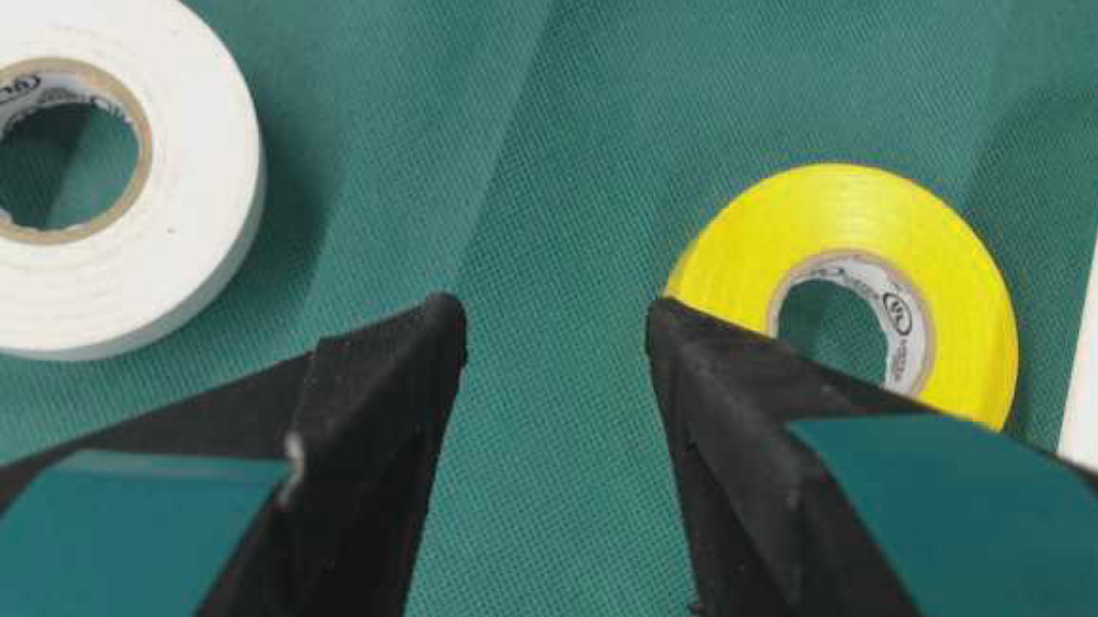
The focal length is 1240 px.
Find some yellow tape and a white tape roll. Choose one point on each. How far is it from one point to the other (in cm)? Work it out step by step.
Yellow tape: pixel (863, 230), depth ~ 25.9 cm
White tape roll: pixel (95, 289), depth ~ 22.8 cm
Gap across the image ~ 14.9 cm
Depth gap = 25.9 - 22.8 = 3.1 cm
Total distance = sqrt(gap across the image**2 + depth gap**2) = sqrt(14.9**2 + 3.1**2) = 15.2 cm
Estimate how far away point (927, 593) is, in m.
0.08
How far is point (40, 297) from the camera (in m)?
0.23
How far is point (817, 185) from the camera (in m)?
0.26
